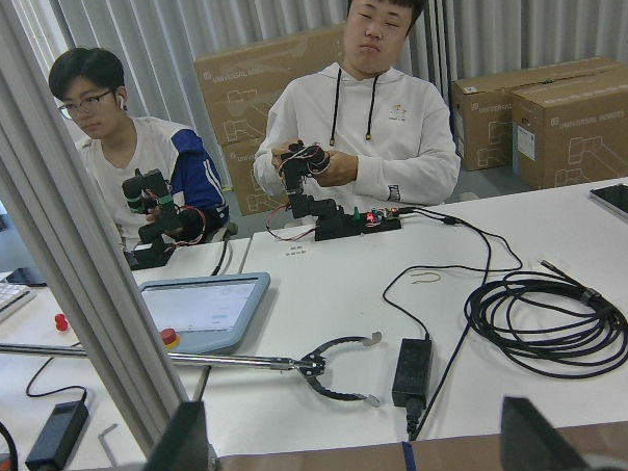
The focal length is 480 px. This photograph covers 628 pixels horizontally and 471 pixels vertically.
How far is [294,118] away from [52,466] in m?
1.07

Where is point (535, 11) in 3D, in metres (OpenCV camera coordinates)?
(1.335, -1.345, 2.893)

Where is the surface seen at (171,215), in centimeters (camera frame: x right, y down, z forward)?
(-33.5, -4.6, 113.6)

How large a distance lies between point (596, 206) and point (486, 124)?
196.9 centimetres

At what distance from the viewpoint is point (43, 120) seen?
0.34 m

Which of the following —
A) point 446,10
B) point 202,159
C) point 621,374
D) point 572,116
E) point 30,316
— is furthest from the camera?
point 446,10

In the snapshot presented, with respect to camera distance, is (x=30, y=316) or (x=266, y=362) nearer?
(x=266, y=362)

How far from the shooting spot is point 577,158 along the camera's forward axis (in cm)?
245.6

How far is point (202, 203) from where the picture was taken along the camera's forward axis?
1.44m

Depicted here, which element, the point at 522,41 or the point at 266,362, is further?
the point at 522,41

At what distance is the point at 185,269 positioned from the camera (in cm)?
109.9

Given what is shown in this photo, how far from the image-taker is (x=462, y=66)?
305.5 centimetres

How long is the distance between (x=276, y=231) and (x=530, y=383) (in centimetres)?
68.9

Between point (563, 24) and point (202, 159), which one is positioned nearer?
point (202, 159)

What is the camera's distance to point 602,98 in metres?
2.32

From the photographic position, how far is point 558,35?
9.689 feet

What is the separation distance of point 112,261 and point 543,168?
2.49 meters

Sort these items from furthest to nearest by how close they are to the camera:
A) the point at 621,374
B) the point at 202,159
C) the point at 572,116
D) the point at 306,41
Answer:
the point at 306,41
the point at 572,116
the point at 202,159
the point at 621,374

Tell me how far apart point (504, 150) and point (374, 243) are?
2.17 meters

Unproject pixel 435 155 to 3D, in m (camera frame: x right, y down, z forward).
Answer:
(0.342, -0.226, 1.367)

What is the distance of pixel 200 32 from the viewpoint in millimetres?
3031

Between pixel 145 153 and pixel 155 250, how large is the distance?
0.42m

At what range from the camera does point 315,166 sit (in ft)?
3.75
